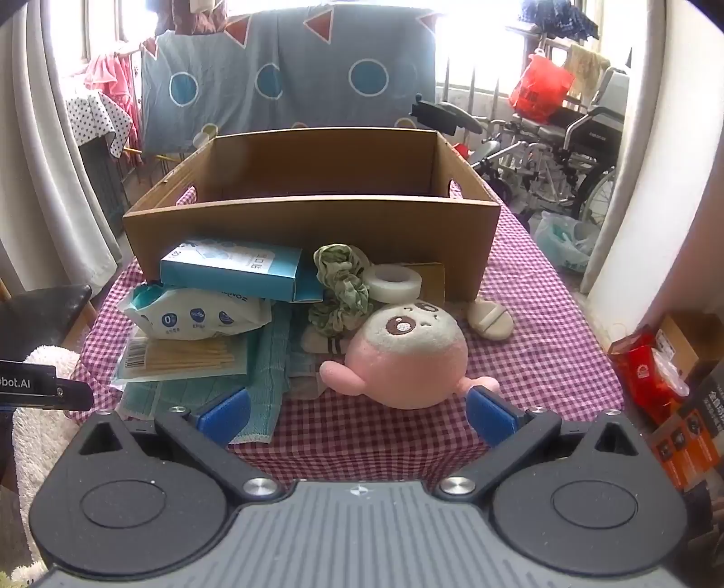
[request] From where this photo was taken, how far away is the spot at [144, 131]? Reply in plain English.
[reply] The spot at [144, 131] appears at a camera distance of 153.5 centimeters.
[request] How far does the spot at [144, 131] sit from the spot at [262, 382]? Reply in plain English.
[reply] Taking depth into account, the spot at [262, 382] and the spot at [144, 131] are 211.8 centimeters apart.
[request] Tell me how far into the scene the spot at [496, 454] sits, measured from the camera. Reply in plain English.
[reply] The depth of the spot at [496, 454] is 6.9 centimeters.
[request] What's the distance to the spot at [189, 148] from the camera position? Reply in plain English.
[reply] The distance from the camera to the spot at [189, 148] is 166.3 centimeters.
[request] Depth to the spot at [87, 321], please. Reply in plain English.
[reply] Looking through the camera, the spot at [87, 321] is about 43.7 centimeters away.
